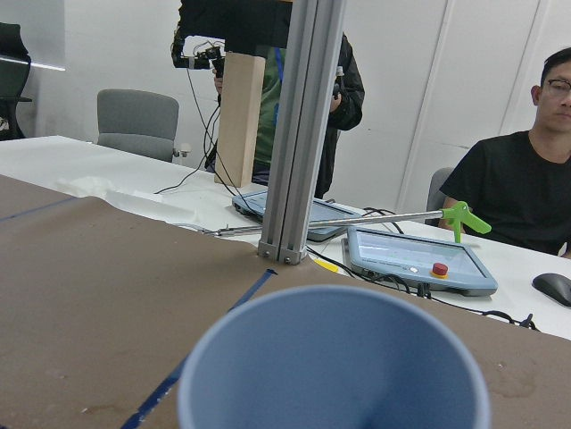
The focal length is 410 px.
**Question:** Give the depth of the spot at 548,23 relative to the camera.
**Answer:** Around 2.005m.

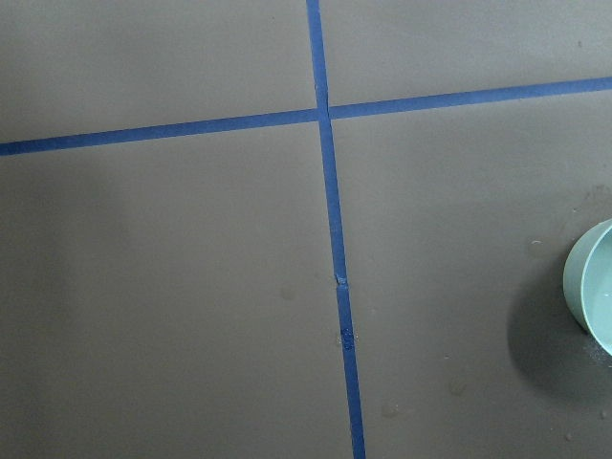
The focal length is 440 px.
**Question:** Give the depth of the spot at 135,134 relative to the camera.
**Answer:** Around 0.345m.

